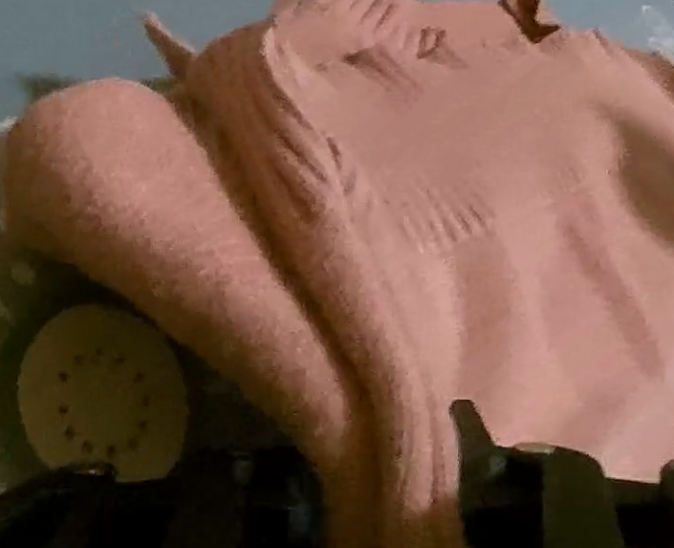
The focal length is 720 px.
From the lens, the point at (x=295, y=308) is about 4.8 inches away.
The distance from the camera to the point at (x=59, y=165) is 4.7 inches.
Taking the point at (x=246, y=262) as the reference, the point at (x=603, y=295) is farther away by 4.7 inches.
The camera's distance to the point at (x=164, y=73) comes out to 8.4 inches.
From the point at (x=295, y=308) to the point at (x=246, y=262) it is 0.5 inches.
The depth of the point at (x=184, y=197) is 4.9 inches.
